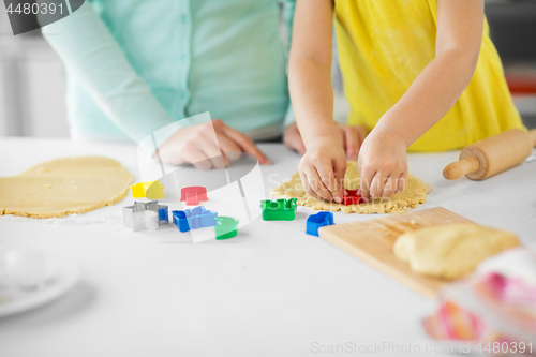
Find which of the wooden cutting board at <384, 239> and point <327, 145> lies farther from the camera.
Point <327, 145> sits farther back.

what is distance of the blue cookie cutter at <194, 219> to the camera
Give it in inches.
I'd say 40.6 inches.

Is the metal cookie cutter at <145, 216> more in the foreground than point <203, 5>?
Yep

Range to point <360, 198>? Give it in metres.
Around 1.127 metres.

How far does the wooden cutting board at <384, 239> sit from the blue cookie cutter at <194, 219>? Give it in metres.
About 0.291 metres, straight-line.

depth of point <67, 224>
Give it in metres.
It's 1.063 metres away.

